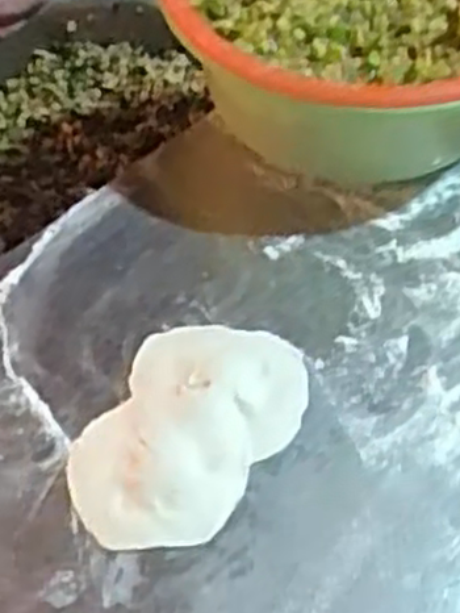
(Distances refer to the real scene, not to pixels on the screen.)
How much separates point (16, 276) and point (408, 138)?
28.6cm

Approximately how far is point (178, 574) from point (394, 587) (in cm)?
11.1

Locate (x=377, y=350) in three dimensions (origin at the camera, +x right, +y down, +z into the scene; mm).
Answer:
(89, 26, 589)

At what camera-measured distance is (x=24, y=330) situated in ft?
1.967

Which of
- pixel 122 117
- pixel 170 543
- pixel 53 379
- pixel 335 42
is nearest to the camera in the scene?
pixel 170 543

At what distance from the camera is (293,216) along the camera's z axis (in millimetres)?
653

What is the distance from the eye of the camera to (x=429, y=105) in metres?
0.569

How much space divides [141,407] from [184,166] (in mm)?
196

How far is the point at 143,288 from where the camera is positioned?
621 mm

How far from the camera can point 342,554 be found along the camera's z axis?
510 millimetres

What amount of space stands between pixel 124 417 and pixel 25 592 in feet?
0.357

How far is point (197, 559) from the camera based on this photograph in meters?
0.509

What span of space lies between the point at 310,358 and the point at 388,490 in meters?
0.094

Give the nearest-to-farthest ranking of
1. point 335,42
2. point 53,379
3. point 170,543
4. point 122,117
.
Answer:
1. point 170,543
2. point 53,379
3. point 335,42
4. point 122,117

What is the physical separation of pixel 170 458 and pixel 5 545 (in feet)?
0.319

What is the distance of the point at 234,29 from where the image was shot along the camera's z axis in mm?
645

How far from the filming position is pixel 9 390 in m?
0.574

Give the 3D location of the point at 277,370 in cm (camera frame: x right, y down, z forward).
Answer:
(2.8, 3.7, 57.6)

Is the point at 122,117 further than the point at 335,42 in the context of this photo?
Yes

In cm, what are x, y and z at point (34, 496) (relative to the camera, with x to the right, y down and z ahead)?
(-10.7, 10.4, 53.6)

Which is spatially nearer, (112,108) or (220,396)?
(220,396)

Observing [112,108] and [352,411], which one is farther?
[112,108]

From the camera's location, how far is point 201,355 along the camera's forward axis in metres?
0.577
